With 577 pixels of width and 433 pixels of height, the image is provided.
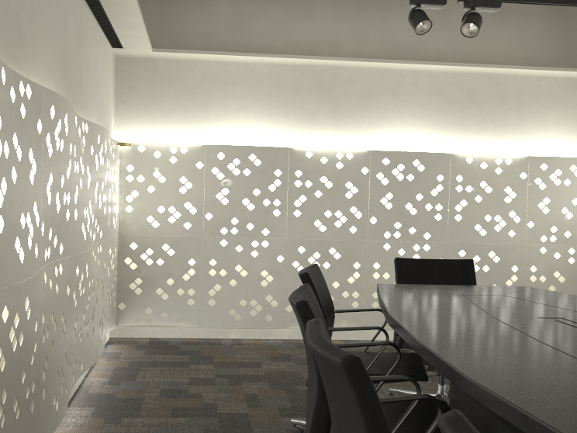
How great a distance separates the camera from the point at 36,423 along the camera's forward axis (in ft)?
7.94

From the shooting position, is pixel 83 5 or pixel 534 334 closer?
pixel 534 334

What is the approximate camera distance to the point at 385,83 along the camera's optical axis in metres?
5.15

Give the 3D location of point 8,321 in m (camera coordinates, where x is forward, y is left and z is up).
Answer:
(1.98, 0.82, -0.31)

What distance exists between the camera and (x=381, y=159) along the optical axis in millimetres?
5008

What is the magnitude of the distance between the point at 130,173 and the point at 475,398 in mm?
3709

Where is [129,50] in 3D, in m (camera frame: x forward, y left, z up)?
(4.68, 1.09, 1.13)

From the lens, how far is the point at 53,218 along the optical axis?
2.66 meters

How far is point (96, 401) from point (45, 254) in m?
0.99

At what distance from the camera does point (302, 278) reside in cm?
265

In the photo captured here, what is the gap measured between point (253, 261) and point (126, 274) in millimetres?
909

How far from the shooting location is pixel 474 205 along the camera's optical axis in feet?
16.8

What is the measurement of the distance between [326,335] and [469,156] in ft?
12.6

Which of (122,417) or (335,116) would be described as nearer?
(122,417)

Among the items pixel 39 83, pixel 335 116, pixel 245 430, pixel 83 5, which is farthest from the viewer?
pixel 335 116

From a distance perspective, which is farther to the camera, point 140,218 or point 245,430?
point 140,218

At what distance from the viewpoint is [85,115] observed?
3677 mm

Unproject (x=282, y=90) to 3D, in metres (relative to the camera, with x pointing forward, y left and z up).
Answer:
(5.05, 0.04, 0.92)

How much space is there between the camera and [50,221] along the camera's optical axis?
2606mm

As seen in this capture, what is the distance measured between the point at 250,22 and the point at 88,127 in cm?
196

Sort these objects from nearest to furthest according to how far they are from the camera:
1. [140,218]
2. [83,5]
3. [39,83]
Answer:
[39,83] < [83,5] < [140,218]

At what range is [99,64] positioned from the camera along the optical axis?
4.14m

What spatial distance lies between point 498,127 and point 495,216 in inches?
27.2
